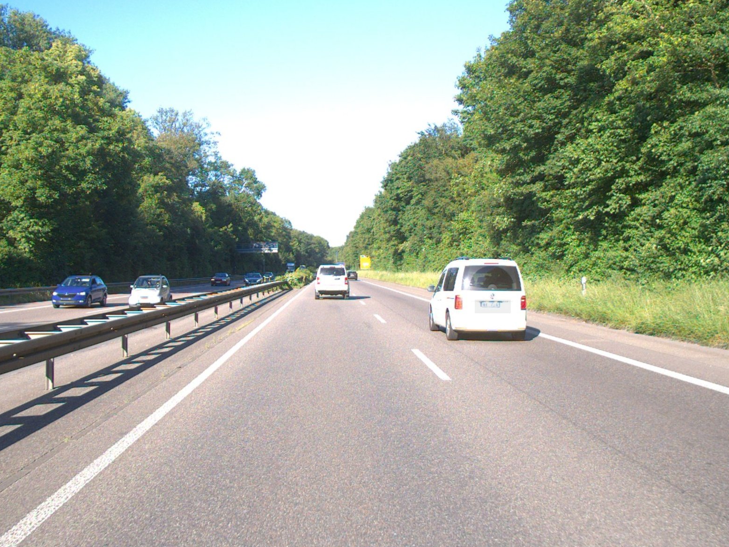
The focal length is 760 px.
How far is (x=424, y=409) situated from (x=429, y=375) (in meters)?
2.74

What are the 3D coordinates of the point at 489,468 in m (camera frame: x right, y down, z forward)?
(0.99, 1.48, 6.06)

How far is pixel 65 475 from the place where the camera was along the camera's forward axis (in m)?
5.65

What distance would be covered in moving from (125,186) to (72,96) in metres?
6.63

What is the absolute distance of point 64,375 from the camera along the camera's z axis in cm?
1250

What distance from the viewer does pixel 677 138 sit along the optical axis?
26647 mm

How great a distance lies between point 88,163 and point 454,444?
1791 inches

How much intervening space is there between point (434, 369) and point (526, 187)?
89.9 ft

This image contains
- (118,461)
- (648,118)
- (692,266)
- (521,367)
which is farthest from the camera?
(648,118)

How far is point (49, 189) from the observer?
154 ft

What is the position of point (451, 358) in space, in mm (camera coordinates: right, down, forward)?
(1547, 1446, 13589)

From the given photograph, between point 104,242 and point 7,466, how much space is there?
57.0m

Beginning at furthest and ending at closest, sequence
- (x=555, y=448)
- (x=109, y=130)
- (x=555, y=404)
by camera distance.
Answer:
(x=109, y=130) > (x=555, y=404) > (x=555, y=448)

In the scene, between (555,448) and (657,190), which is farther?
(657,190)

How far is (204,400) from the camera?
898 cm

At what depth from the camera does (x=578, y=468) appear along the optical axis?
240 inches

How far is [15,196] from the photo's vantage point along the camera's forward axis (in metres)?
45.3

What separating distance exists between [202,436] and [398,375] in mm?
4798

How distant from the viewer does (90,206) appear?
58.6 metres

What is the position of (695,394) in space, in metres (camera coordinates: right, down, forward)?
(4.27, 1.48, 9.85)

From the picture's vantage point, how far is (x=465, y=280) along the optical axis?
15.9 m

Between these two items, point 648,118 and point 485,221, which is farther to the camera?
point 485,221

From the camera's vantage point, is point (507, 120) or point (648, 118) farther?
point (507, 120)
